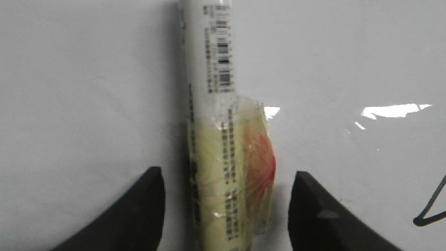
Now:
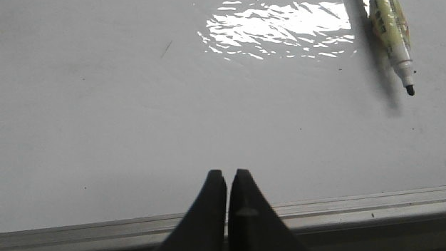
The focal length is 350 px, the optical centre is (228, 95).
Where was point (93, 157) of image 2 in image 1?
out of view
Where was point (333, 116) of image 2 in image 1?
out of view
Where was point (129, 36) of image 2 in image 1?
out of view
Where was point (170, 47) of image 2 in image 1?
out of view
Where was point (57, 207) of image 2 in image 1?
out of view
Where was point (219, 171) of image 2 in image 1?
on the gripper
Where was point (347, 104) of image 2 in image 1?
out of view
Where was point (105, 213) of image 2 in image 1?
out of view
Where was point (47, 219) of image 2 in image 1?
out of view
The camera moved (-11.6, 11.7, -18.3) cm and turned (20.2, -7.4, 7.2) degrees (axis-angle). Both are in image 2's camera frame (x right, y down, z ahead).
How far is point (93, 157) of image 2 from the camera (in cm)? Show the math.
In image 1: out of view, so can't triangulate
Estimated depth ≈ 25.5 cm
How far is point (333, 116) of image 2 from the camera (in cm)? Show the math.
In image 1: out of view, so can't triangulate
Estimated depth ≈ 28.4 cm
